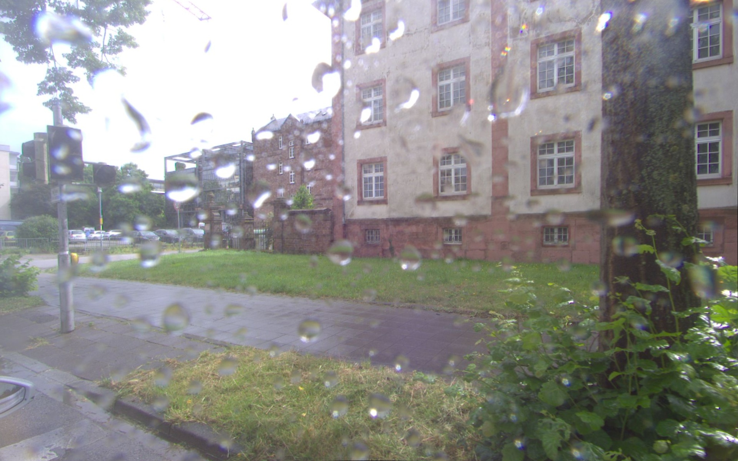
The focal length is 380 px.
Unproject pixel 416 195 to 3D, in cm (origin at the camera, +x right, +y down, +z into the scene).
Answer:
(197, -172, 1597)

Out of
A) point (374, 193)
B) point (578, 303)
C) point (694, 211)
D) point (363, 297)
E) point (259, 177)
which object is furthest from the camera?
point (259, 177)

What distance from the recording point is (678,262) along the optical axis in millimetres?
1769

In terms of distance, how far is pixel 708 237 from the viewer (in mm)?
1786

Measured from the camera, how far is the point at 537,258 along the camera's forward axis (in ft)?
44.1

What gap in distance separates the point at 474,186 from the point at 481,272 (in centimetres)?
614

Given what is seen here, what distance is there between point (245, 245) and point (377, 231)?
338 inches

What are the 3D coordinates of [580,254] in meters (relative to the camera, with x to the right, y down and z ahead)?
(7.13, 0.57, 12.73)

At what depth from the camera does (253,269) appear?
1171 cm

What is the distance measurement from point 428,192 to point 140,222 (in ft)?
246

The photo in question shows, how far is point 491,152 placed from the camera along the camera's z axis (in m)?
14.3

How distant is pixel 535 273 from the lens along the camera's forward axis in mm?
9279

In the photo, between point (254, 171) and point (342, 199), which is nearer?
point (342, 199)

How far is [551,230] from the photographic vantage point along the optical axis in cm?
1337

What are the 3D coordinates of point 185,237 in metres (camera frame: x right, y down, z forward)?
(-15.94, -0.02, 32.74)

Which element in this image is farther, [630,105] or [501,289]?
[501,289]

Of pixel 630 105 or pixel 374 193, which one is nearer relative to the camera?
pixel 630 105

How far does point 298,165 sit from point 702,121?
199 ft

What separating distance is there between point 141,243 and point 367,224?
2846cm

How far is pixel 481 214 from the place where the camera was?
14.5 m

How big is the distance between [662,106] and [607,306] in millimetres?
4728

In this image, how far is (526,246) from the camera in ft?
44.7

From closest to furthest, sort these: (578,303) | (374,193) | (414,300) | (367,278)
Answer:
(578,303), (414,300), (367,278), (374,193)
